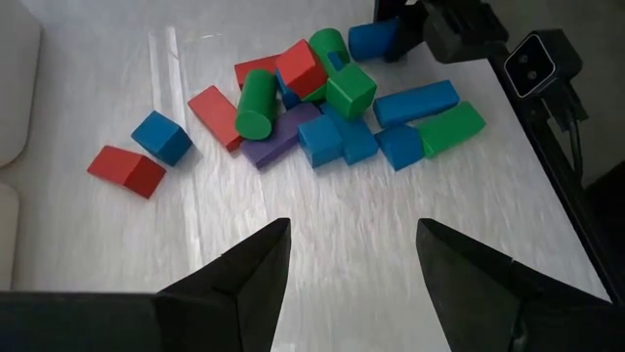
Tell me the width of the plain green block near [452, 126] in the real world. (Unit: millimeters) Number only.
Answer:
31
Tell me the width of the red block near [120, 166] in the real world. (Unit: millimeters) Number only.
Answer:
29
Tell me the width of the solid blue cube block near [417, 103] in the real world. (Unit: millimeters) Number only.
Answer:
28
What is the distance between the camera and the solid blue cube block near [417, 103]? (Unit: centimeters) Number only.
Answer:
28.6
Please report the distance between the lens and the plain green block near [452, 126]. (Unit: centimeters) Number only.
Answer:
27.8
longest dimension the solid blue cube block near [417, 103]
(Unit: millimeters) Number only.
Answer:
78
